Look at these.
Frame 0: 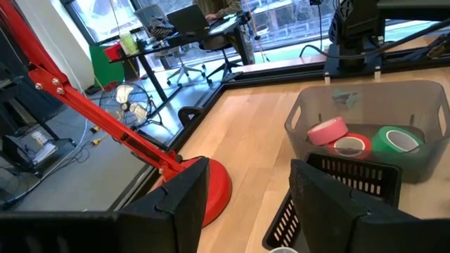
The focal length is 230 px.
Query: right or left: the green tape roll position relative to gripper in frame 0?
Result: Right.
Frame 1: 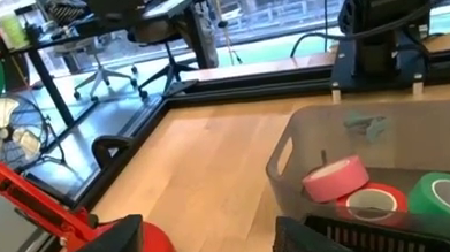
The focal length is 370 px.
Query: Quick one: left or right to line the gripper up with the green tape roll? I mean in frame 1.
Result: Right.
